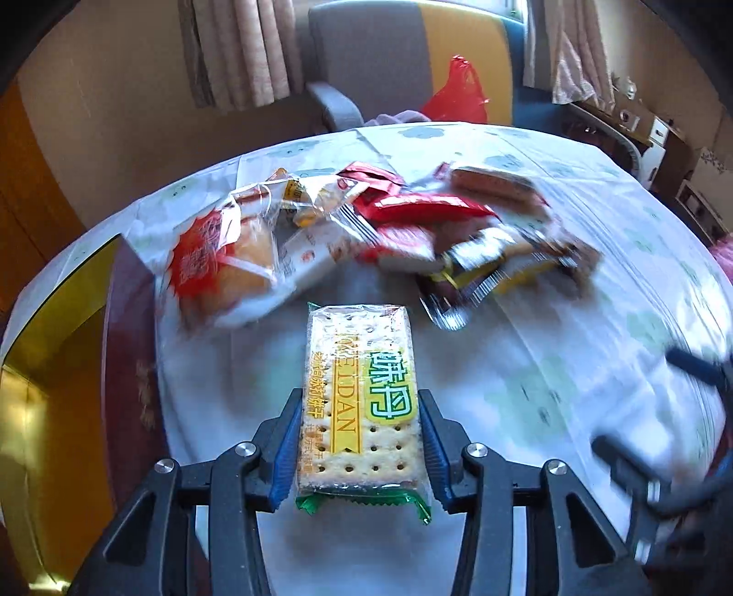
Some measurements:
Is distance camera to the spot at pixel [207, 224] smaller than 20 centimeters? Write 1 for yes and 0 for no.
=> 1
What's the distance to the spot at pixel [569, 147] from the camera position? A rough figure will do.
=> Maybe 34 centimeters.
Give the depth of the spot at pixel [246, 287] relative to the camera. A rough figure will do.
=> It's about 13 centimeters away.
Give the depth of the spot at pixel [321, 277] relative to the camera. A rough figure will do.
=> It's about 16 centimeters away.
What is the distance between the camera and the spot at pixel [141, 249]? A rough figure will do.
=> 22 centimeters, roughly.
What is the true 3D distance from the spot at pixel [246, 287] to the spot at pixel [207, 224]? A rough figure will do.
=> About 4 centimeters, straight-line.
